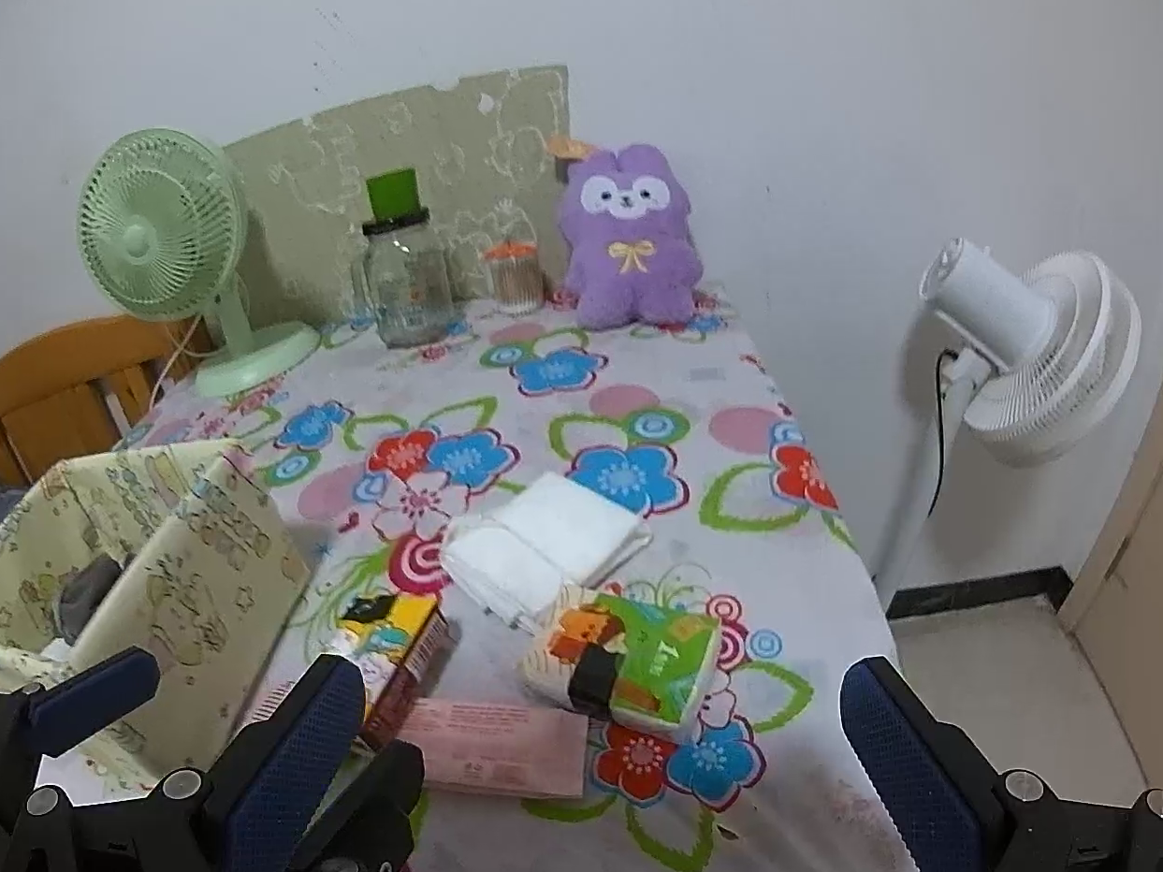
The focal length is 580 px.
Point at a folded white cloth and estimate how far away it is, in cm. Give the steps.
Position in the image: (545, 538)
Edge pixels: (470, 598), (600, 494)
Size in pixels = √((600 - 470)² + (598 - 494)²) = 166 px
Real size ≈ 8.7 cm
Depth = focal length × real size / size in pixels = 580 × 8.7 / 166 = 30.4 cm
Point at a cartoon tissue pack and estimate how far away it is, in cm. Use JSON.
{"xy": [395, 652], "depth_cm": 22.4}
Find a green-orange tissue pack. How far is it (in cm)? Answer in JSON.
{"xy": [632, 665], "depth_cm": 21.9}
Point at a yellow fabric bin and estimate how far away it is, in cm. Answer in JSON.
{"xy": [137, 587], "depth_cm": 17.1}
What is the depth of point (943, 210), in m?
0.60
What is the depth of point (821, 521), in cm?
31.1
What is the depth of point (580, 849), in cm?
18.2
